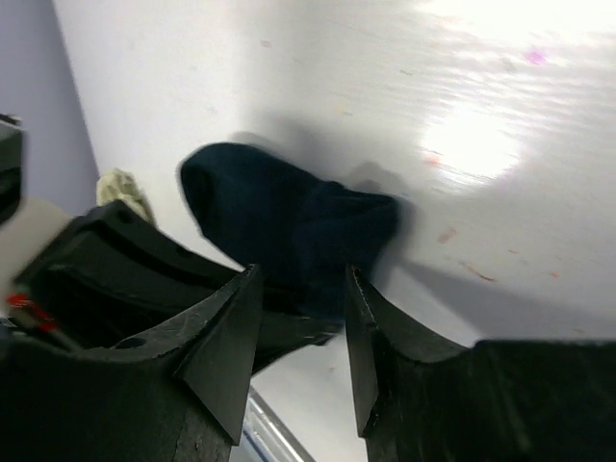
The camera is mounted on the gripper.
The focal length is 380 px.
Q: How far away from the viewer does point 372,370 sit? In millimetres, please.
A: 75mm.
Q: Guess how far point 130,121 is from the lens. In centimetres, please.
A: Roughly 38.9cm from the viewpoint.
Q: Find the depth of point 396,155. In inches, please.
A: 5.5in from the camera.
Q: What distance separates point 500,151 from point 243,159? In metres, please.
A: About 0.134m apart.
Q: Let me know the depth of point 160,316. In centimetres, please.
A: Depth: 16.3cm.
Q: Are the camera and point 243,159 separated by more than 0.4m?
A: No.
